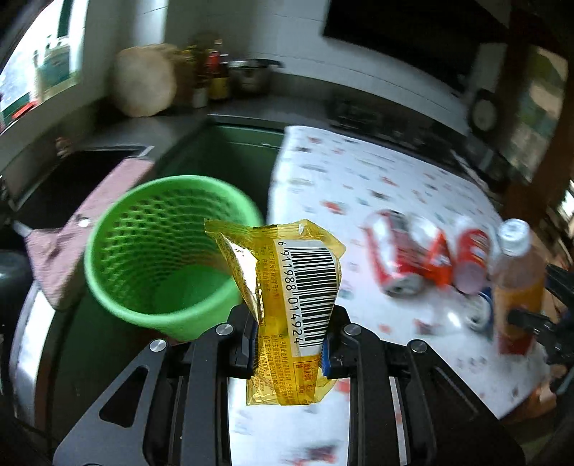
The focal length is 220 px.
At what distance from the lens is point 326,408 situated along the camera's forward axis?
166mm

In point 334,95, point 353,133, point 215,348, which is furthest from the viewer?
point 334,95

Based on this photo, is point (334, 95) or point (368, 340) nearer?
point (368, 340)

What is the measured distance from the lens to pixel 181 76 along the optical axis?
1.776ft

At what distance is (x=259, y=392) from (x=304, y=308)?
0.05m

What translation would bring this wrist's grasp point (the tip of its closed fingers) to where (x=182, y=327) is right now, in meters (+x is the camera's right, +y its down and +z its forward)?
(-0.115, 0.069, 0.072)

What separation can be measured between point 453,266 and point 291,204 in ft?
0.92

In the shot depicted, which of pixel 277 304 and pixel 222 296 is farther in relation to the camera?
pixel 222 296

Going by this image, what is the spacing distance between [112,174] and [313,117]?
28.70 inches

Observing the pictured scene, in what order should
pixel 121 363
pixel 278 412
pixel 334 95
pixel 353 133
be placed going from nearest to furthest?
pixel 278 412
pixel 121 363
pixel 353 133
pixel 334 95

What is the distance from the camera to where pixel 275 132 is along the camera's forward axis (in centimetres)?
72.8

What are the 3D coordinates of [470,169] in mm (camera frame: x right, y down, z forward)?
(918, -318, 810)

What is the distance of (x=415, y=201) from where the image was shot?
45.1 centimetres

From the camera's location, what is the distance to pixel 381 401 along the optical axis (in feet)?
0.14

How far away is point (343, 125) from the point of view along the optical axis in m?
0.78

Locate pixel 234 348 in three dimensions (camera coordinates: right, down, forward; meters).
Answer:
(-0.021, 0.044, 0.074)

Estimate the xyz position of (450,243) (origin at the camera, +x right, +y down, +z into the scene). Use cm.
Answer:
(33.6, 2.5, 37.1)

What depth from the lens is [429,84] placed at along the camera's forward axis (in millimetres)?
880

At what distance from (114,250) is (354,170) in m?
0.52

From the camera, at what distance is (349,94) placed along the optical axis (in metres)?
1.03

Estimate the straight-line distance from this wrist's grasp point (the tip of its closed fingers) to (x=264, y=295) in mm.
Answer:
46

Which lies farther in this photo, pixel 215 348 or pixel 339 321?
pixel 339 321

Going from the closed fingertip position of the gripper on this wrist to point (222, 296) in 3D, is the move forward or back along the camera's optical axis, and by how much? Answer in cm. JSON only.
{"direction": "forward", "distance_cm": 9.3}

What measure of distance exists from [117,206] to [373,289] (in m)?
0.42

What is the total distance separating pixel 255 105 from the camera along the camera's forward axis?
79.7cm

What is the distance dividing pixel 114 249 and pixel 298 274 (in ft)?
1.14

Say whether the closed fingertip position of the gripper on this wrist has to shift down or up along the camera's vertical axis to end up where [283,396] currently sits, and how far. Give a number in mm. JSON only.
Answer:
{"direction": "down", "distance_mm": 44}
